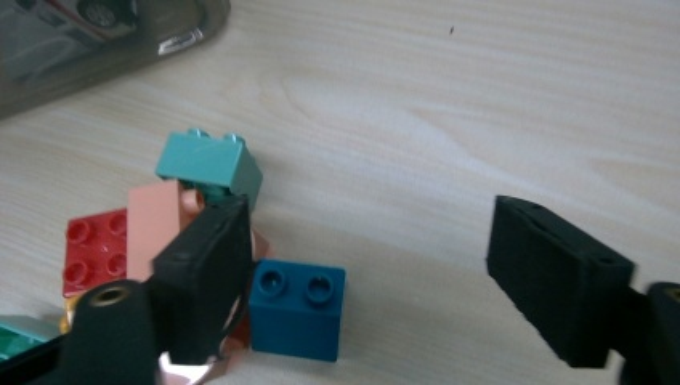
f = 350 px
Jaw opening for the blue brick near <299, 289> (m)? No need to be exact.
about 0.03 m
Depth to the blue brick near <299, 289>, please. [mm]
about 117 mm
